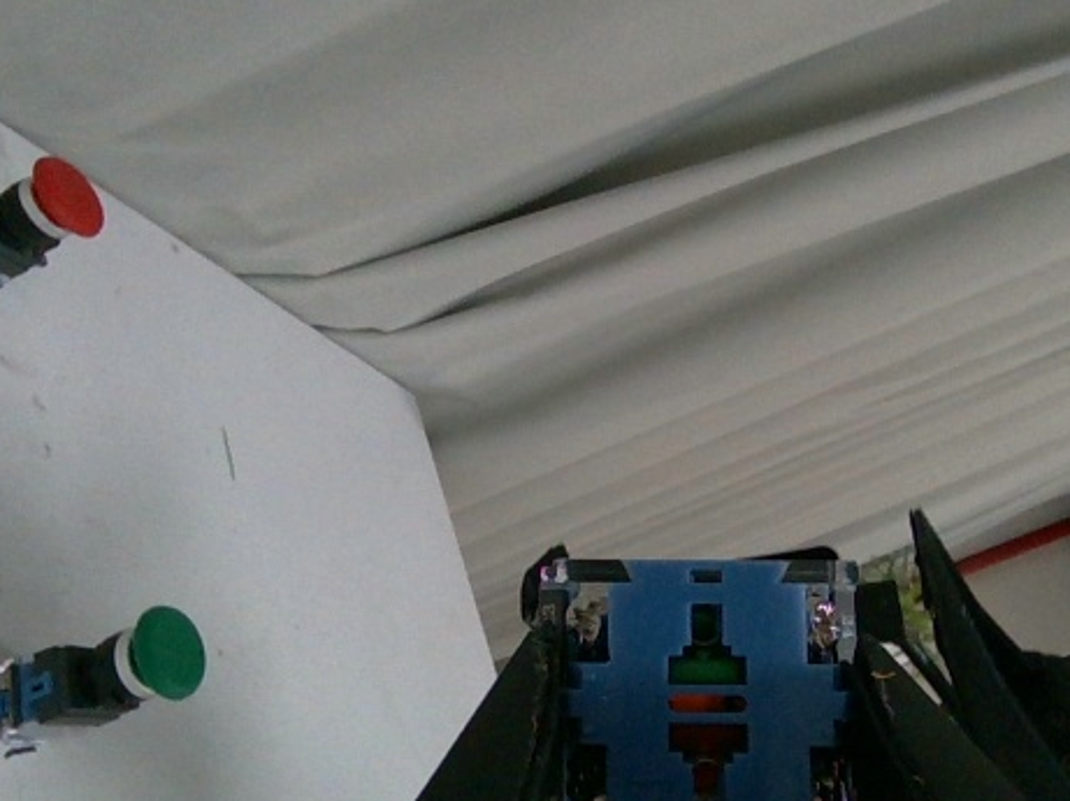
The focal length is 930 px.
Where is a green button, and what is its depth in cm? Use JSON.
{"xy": [170, 658], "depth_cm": 35.9}
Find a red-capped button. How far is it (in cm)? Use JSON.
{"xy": [66, 193], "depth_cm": 41.2}
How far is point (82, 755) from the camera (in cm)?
39.2
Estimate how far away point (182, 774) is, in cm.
44.1
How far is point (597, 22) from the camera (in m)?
0.540
